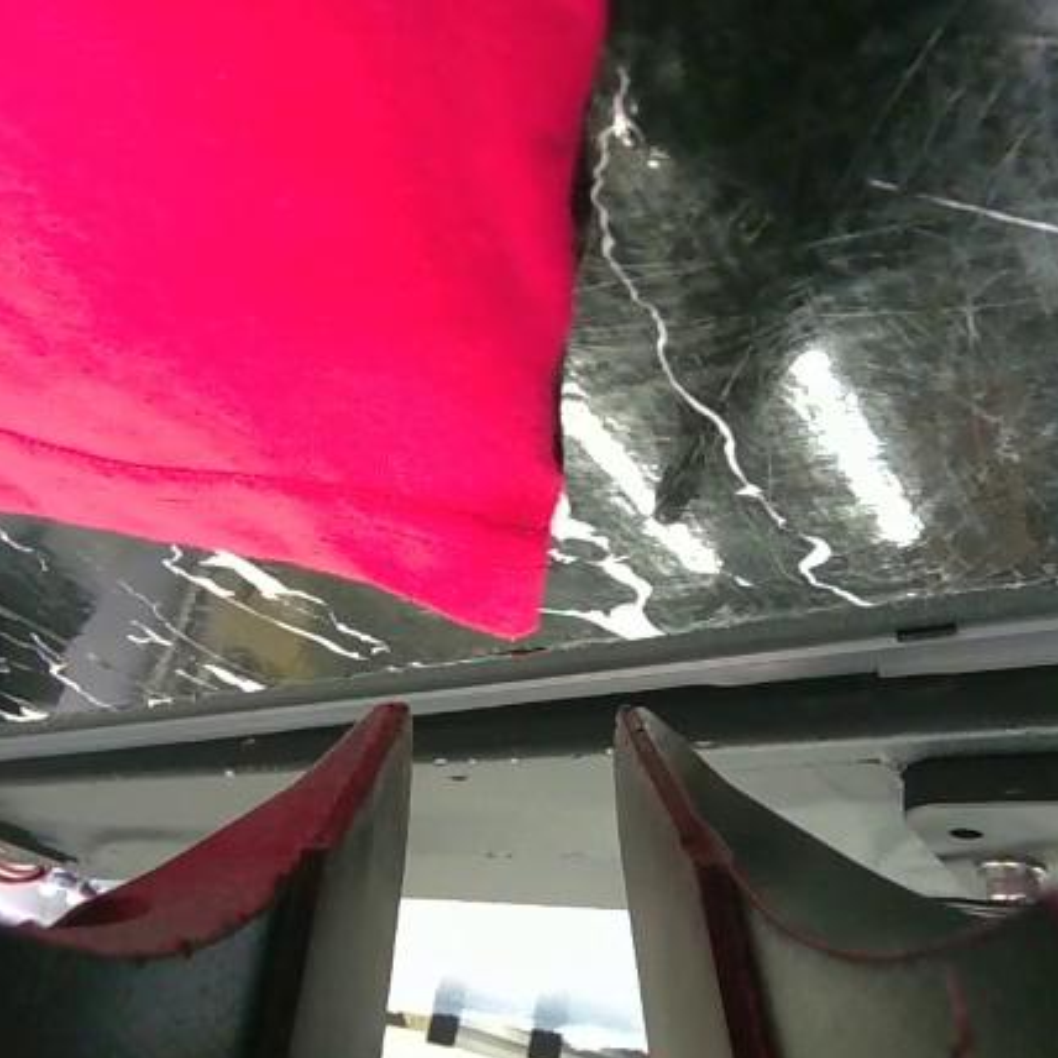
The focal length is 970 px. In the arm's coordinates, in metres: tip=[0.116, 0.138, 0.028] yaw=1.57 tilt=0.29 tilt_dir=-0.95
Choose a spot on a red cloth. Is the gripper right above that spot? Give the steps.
Red cloth: at (201, 273)
Spot straight below the gripper: (534, 637)
Gap right in the picture ≈ -0.039 m
Gap up in the picture ≈ 0.065 m
Picture right, in the arm's axes = (cos(yaw), sin(yaw)) = (cos(1.57), sin(1.57)) = (0.001, 1.000)
Picture up, in the arm's axes = (-sin(yaw), cos(yaw)) = (-1.000, 0.001)
Move = gap right · picture right + gap up · picture up = -0.039 · (0.001, 1.000) + 0.065 · (-1.000, 0.001) = (-0.065, -0.039) m
New position = tip + move = (0.116, 0.138) + (-0.065, -0.039) = (0.051, 0.099) m
Distance to move = √((-0.065)² + (-0.039)²) = 0.076 m
Lined up (within 0.02 m)? 0.076 ≥ 0.02, so no
